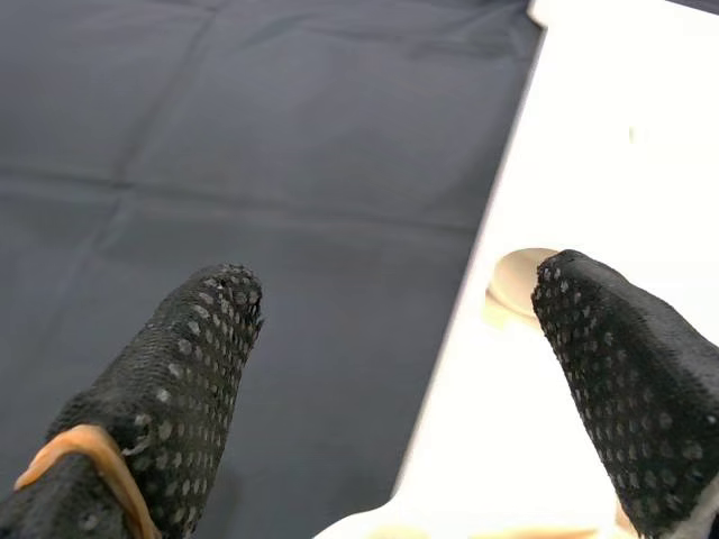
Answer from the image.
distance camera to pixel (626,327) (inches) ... 2.8
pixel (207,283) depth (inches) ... 3.2
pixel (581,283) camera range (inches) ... 3.2
